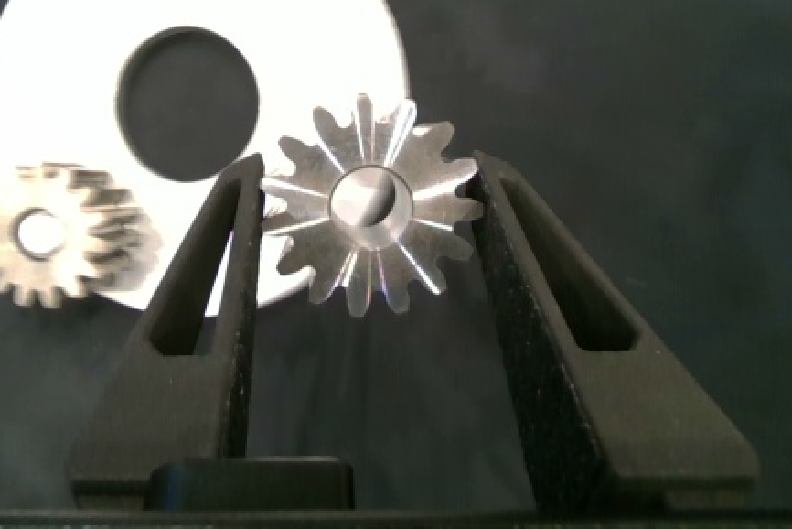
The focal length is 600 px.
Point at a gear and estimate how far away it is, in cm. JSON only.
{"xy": [368, 218], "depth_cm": 11.4}
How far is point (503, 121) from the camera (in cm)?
19.3
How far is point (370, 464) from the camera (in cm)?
19.9
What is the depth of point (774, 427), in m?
0.189
